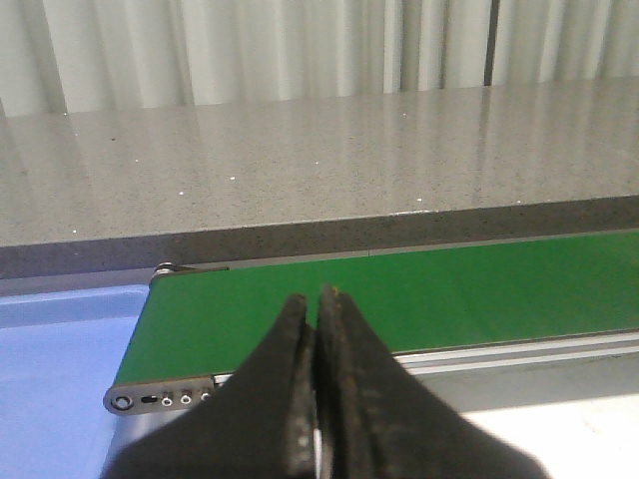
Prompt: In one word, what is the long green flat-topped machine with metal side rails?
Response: Conveyor

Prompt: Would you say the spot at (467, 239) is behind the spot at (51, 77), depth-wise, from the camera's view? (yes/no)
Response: No.

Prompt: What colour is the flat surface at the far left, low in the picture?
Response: Light blue

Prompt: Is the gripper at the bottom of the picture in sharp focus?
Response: No, the dark shape at the bottom centre looks blurry.

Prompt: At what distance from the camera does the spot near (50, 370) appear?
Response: About 48.5 cm.

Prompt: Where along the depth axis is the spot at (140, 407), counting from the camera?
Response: About 37.2 cm.

